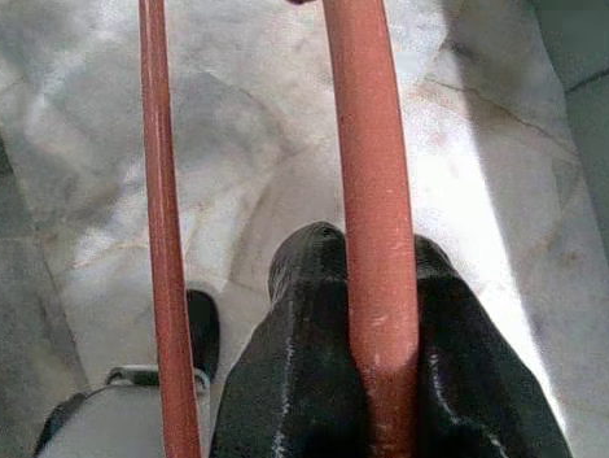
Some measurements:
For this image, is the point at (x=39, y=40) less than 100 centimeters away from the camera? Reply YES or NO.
YES.

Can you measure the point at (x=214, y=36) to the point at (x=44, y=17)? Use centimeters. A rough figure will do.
19 centimeters.

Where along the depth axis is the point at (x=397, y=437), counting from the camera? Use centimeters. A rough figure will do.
6 centimeters.

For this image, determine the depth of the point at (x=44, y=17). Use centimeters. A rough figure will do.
62 centimeters.

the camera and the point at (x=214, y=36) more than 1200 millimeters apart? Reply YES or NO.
NO.

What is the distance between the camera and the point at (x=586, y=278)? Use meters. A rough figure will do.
0.71 meters.

